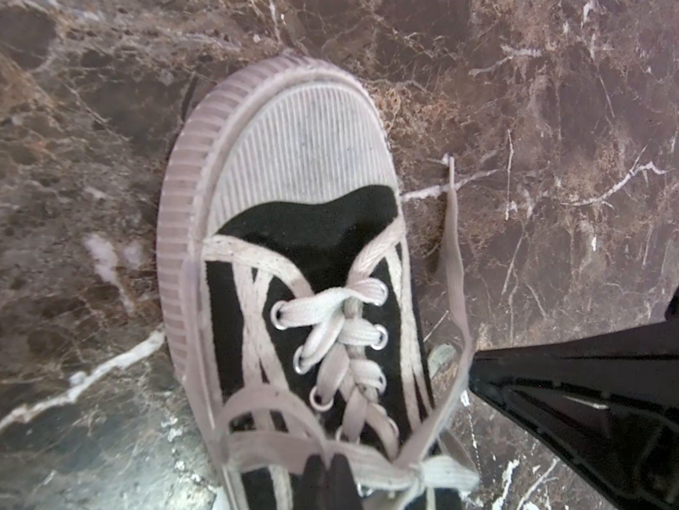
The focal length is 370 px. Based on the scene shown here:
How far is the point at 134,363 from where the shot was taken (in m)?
0.130

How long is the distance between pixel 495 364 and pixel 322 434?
83 millimetres

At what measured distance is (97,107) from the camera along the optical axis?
12.2 centimetres

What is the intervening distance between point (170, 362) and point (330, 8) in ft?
0.521

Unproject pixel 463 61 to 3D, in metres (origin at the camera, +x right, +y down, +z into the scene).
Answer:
(0.072, -0.106, 0.225)

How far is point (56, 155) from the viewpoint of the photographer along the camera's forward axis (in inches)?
4.56

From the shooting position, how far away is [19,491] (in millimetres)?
113

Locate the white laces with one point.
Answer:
[342,334]

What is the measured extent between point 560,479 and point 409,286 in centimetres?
27.8

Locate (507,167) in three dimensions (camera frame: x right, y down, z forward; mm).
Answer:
(111, -54, 254)

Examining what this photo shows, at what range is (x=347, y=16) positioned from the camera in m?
0.178

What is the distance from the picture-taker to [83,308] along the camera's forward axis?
0.121 m

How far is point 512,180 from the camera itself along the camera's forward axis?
0.844 feet

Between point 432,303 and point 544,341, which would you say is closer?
point 432,303

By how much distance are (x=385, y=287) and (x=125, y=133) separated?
10.5 centimetres

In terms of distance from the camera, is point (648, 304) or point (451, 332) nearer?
point (451, 332)

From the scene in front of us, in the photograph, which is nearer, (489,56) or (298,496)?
(298,496)

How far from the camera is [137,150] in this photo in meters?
0.129
